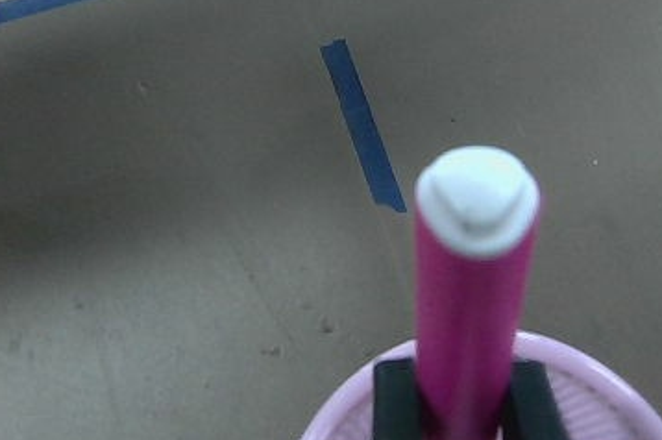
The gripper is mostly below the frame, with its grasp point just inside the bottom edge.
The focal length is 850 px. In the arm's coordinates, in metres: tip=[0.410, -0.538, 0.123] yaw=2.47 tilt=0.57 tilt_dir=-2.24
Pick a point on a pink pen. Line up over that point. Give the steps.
Pink pen: pixel (468, 328)
Spot straight below the gripper: (460, 423)
Error right in the picture ≈ -0.001 m
Error up in the picture ≈ 0.007 m
Picture right, in the arm's axes = (cos(yaw), sin(yaw)) = (cos(2.47), sin(2.47)) = (-0.783, 0.622)
Picture up, in the arm's axes = (-sin(yaw), cos(yaw)) = (-0.622, -0.783)
Move = error right * picture right + error up * picture up = -0.001 * (-0.783, 0.622) + 0.007 * (-0.622, -0.783) = (-0.004, -0.006) m
New position = tip + move = (0.410, -0.538) + (-0.004, -0.006) = (0.406, -0.544) m
Distance to move = sqrt((-0.004)^2 + (-0.006)^2) = 0.007 m
Lined up already (within 0.02 m)? 0.007 < 0.02, so yes
